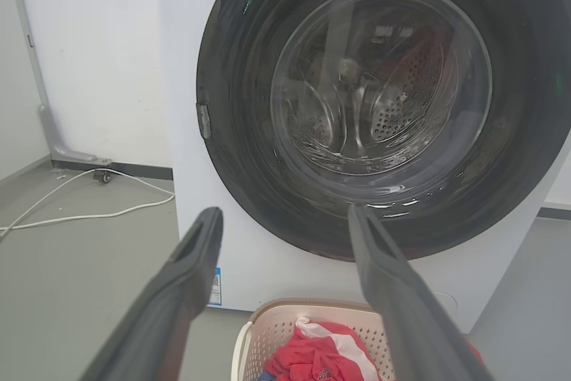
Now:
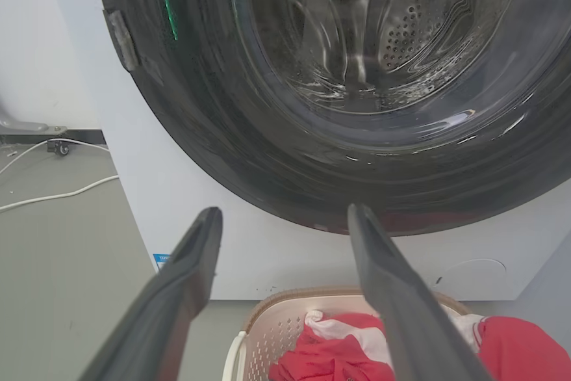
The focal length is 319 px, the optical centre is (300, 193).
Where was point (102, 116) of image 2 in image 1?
[176, 161]
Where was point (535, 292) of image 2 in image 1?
[489, 330]
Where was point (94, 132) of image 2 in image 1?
[132, 166]
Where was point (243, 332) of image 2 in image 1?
[250, 322]
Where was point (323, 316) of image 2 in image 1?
[310, 321]
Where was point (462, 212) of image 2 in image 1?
[411, 248]
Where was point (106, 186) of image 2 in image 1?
[140, 211]
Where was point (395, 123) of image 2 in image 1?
[369, 183]
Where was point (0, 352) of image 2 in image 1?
[49, 333]
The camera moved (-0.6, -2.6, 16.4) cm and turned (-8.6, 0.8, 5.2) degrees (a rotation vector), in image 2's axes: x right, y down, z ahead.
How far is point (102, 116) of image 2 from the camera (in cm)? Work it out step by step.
In image 1: (176, 161)
Lens distortion: small
Corrected for the turn = (176, 161) rotated by (8.6, -0.8, -5.2) degrees = (163, 123)
Shift in x = 163 - 102 = 61 px
Pixels from centre = 163 - 300 = -137 px
Depth = (focal length * move right - pixels from centre * move ahead) / shift = (319 * (-0.6) - (-137) * 16.4) / 61 = (-191.4 - (-2246.8)) / 61 = 2055.4 / 61 = 33.7 cm
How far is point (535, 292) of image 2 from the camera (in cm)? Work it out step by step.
In image 1: (489, 330)
Lens distortion: too large to triangulate
Estimated depth ≈ 60.2 cm
